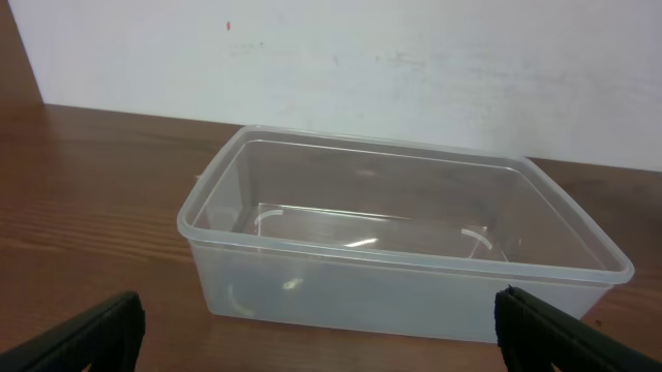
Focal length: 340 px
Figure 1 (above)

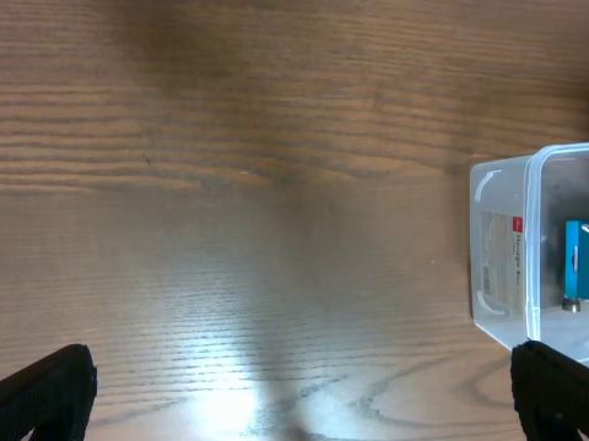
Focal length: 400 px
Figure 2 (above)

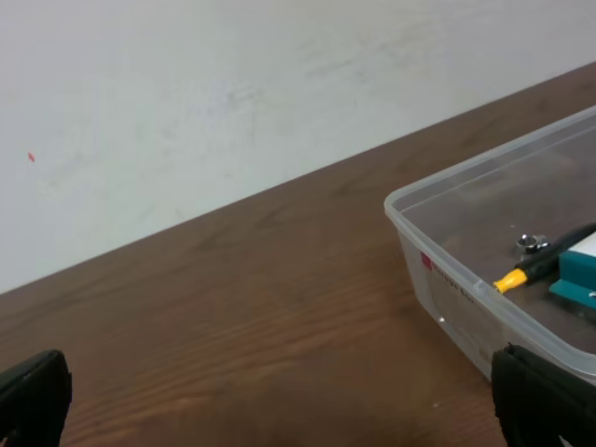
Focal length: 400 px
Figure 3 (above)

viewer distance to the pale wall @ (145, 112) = 54.1cm
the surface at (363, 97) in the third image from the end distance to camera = 57.8cm
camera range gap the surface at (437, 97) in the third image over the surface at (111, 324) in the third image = 18.9cm
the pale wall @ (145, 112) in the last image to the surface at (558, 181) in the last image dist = 48.5cm
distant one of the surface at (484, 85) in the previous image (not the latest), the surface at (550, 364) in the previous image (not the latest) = the surface at (484, 85) in the previous image (not the latest)
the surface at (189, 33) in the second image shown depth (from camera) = 32.0cm
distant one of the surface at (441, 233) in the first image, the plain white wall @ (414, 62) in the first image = the plain white wall @ (414, 62) in the first image
